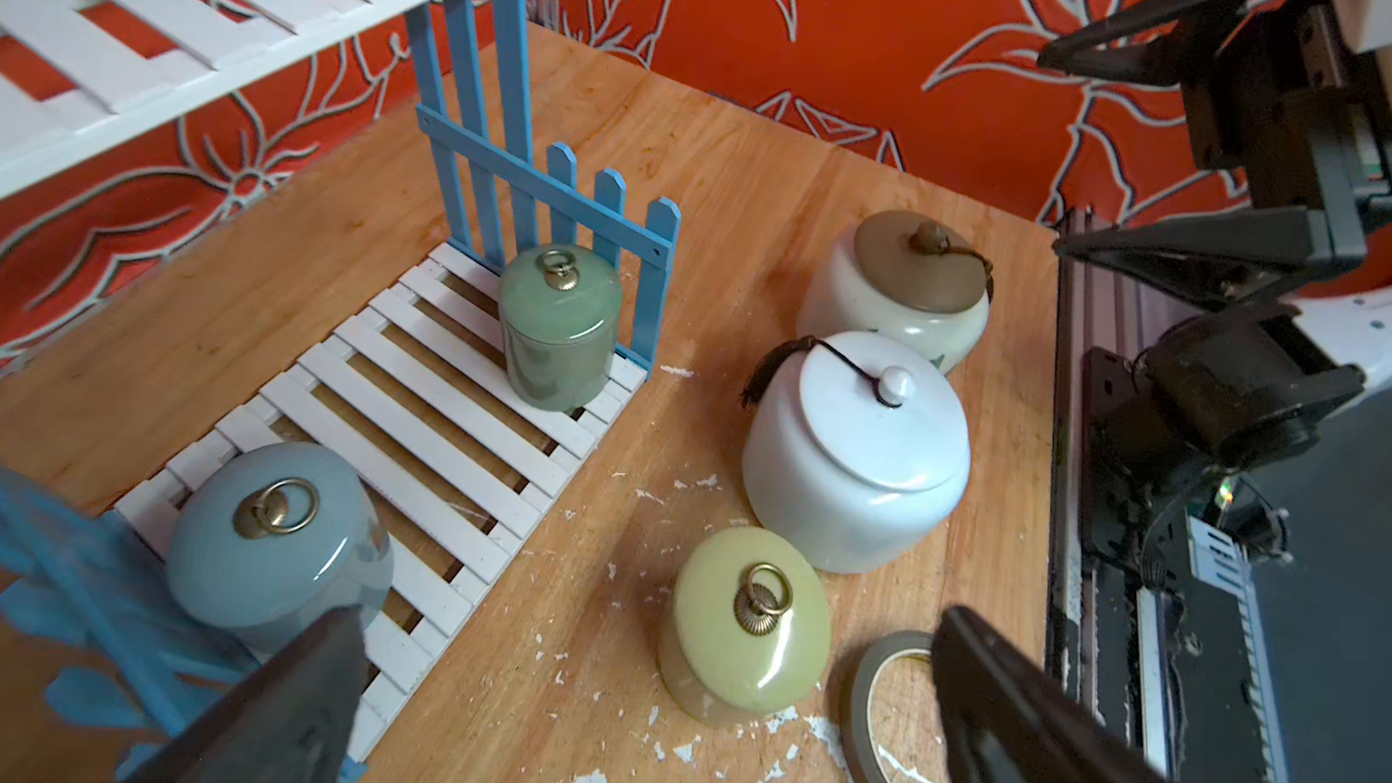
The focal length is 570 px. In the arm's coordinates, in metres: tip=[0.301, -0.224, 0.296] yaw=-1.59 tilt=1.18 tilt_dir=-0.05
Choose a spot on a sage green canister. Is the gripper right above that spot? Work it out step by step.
Sage green canister: pixel (561, 287)
Spot straight below the gripper: (595, 770)
Offset right in the image ≈ -0.036 m
Offset up in the image ≈ 0.221 m
Image right, in the arm's axes = (cos(yaw), sin(yaw)) = (cos(-1.59), sin(-1.59)) = (-0.019, -1.000)
Image up, in the arm's axes = (-sin(yaw), cos(yaw)) = (1.000, -0.019)
Move = offset right * image right + offset up * image up = -0.036 * (-0.019, -1.000) + 0.221 * (1.000, -0.019) = (0.222, 0.032) m
Goal = tip + move = (0.301, -0.224) + (0.222, 0.032) = (0.523, -0.192) m
Distance to move = sqrt(0.222^2 + 0.032^2) = 0.224 m
Lined up (within 0.02 m)? 0.224 >= 0.02, so no
